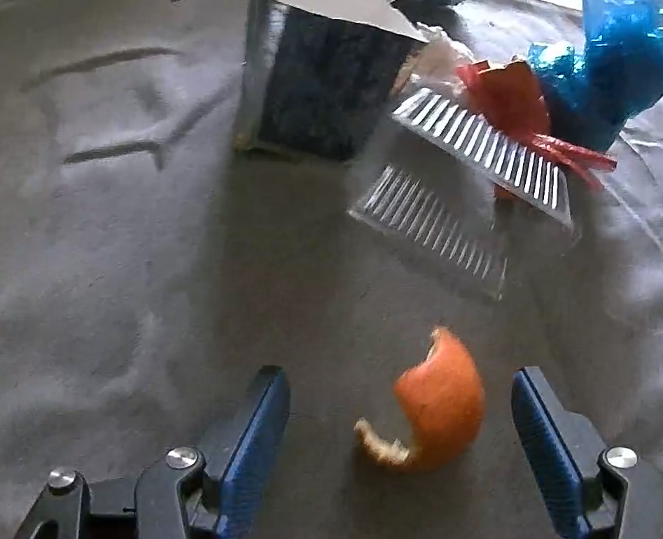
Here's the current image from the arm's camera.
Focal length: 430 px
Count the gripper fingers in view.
There are two gripper fingers.
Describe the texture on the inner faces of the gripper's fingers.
The blue inner faces are covered in fine ridges.
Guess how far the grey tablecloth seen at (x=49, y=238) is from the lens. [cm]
15.0 centimeters
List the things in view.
orange peel, clear ribbed plastic, dark box, red wrapper, shiny blue plastic, grey sheet, gripper fingers
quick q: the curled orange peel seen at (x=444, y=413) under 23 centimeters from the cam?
yes
